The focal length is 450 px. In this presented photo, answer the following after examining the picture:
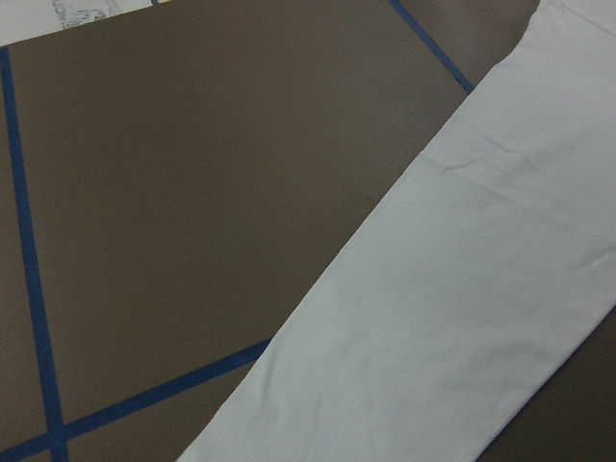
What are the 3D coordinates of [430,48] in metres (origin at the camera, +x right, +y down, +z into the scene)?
(0.121, -0.184, 0.445)

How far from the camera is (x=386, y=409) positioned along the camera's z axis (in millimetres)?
283

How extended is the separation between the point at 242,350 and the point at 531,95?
13.47 inches

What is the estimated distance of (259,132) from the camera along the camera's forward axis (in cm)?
39.6

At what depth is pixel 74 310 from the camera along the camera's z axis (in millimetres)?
319

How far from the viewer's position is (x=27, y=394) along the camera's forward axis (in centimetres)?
29.1

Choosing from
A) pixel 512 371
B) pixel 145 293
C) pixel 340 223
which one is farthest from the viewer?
pixel 340 223

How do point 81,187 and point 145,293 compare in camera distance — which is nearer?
point 145,293

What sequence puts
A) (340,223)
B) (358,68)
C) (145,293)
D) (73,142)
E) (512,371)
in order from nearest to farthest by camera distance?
(512,371) < (145,293) < (340,223) < (73,142) < (358,68)

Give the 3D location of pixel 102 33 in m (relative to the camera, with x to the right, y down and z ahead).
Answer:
(-0.215, -0.209, 0.465)

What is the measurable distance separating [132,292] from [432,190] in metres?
0.244

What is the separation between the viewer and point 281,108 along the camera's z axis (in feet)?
1.343

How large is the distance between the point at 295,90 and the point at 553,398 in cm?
32.2

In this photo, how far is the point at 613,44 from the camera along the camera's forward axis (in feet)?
1.455

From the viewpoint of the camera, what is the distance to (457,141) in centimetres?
38.7

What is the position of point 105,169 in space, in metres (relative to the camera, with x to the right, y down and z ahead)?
(-0.172, -0.054, 0.378)

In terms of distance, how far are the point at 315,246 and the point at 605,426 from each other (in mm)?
220

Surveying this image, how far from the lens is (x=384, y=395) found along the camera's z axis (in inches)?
11.30

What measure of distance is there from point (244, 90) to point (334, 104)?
8.6cm

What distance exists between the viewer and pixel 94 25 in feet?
1.547

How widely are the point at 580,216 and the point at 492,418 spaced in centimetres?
17.6

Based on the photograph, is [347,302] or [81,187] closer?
[347,302]

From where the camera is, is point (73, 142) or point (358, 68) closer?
point (73, 142)
